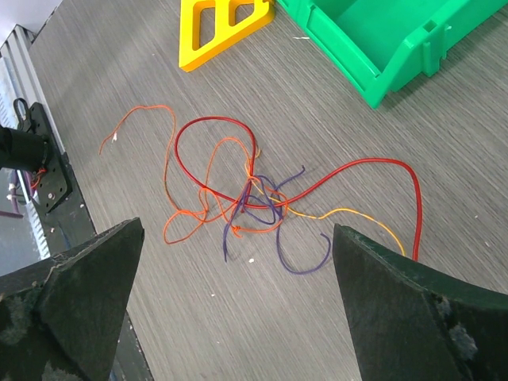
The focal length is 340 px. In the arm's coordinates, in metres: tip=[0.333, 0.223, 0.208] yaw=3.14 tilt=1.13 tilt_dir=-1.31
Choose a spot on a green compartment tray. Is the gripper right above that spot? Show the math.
Green compartment tray: pixel (386, 39)
Going straight down, the gripper lands at: (339, 243)
Offset right in the image ≈ 0.055 m
Offset up in the image ≈ 0.186 m
Image right, in the arm's axes = (cos(yaw), sin(yaw)) = (cos(3.14), sin(3.14)) = (-1.000, 0.002)
Image up, in the arm's axes = (-sin(yaw), cos(yaw)) = (-0.002, -1.000)
Move = offset right · image right + offset up · image up = 0.055 · (-1.000, 0.002) + 0.186 · (-0.002, -1.000) = (-0.055, -0.186) m
New position = tip + move = (0.333, 0.223) + (-0.055, -0.186) = (0.278, 0.037) m
Length of the move = √((-0.055)² + (-0.186)²) = 0.194 m
Lined up (within 0.02 m)? 0.194 ≥ 0.02, so no
